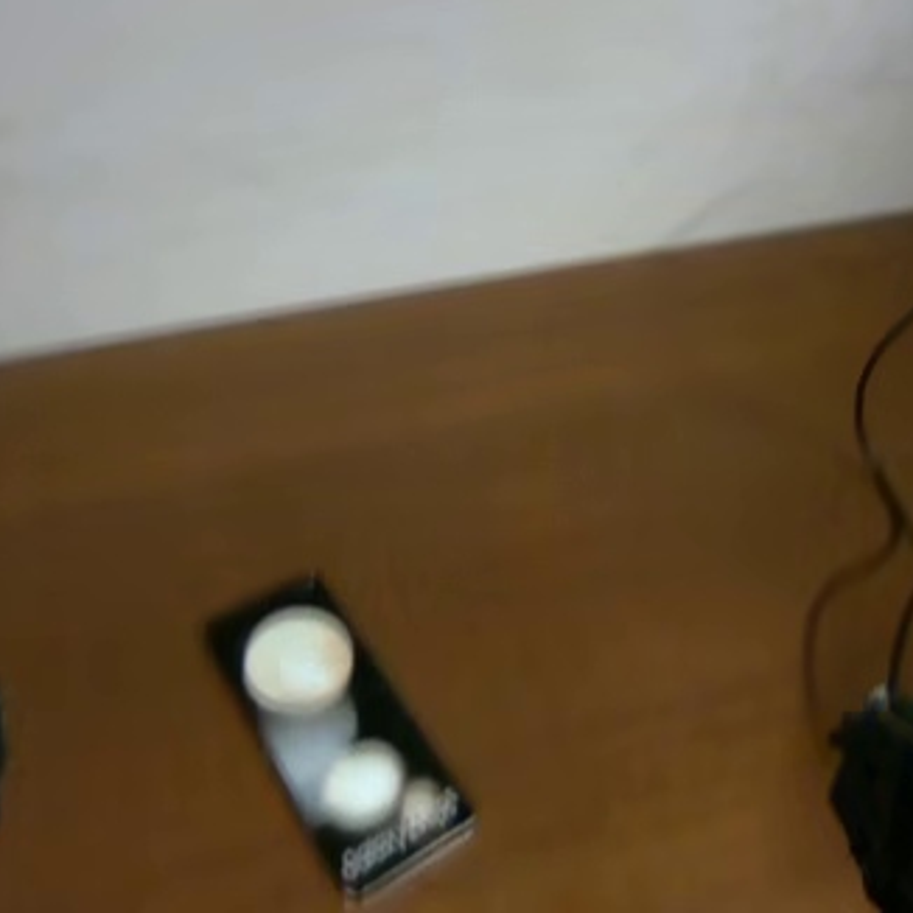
the phone approach-axis distance ahead of gripper (centimeters): 24.0
shift to point the fingers at the phone (centimeters; count right and up as positive): -4.9, -27.2
